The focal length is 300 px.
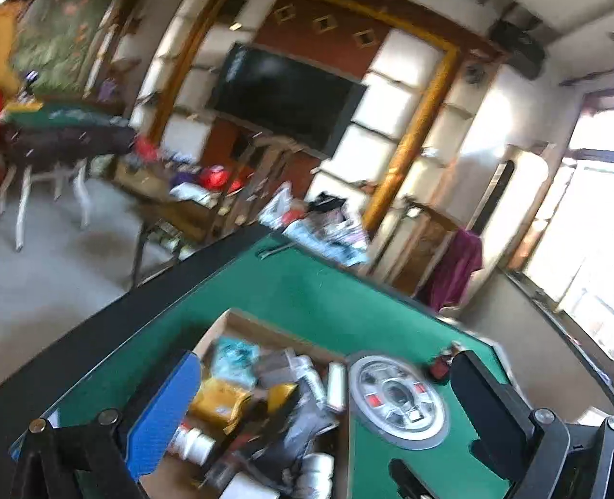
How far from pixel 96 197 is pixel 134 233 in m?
0.671

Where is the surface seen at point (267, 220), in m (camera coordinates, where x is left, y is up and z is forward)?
(0.284, 0.206, 2.098)

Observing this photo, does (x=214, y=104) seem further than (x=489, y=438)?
Yes

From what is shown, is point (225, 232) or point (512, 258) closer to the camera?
point (225, 232)

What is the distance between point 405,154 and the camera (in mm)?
2176

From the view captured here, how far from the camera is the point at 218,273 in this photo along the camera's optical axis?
0.566 meters

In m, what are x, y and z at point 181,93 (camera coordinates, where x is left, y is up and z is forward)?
(1.234, 1.526, 2.419)

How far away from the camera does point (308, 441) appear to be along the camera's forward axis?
0.248m

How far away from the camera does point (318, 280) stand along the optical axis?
2.378 ft

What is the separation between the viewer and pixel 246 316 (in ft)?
1.403

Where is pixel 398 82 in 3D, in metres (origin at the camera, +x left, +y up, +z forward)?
(-0.716, 1.375, 2.057)

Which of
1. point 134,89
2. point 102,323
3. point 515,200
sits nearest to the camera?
point 102,323

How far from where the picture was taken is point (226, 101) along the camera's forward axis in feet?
7.406

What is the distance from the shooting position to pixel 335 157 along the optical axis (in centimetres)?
235.8

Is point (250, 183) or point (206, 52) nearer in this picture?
point (250, 183)

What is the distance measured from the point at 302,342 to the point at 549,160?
247.0cm

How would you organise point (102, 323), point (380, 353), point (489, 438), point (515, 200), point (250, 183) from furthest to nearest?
1. point (515, 200)
2. point (250, 183)
3. point (380, 353)
4. point (102, 323)
5. point (489, 438)

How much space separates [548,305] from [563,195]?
3.050 ft

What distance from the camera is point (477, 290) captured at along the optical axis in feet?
6.696

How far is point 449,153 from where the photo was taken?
2.086 metres

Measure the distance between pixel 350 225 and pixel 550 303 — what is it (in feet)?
4.845

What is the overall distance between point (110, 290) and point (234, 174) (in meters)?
0.960

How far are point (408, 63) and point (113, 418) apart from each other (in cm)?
264.5
